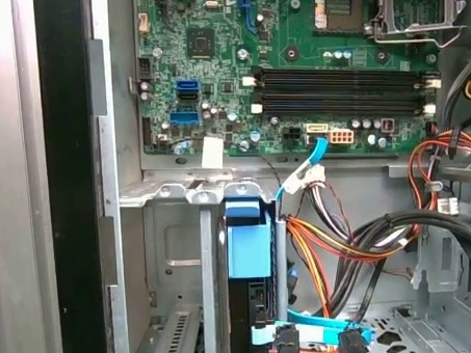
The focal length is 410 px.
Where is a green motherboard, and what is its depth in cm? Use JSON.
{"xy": [280, 10], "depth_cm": 33.7}
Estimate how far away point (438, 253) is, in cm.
33.3
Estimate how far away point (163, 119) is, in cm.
33.4
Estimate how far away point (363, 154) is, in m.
0.36
